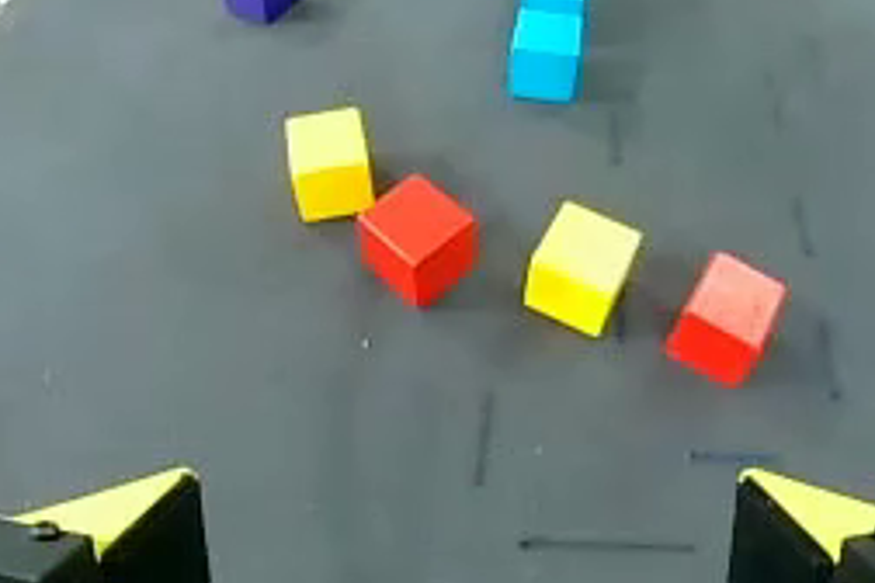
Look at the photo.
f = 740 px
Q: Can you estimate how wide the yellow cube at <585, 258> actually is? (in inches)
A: Approx. 1.2 inches.
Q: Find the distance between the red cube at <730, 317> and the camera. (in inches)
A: Approx. 9.3 inches.
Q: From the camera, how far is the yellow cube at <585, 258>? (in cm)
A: Approx. 24.7 centimetres.
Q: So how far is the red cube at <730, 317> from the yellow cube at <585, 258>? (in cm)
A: Approx. 5.4 centimetres.
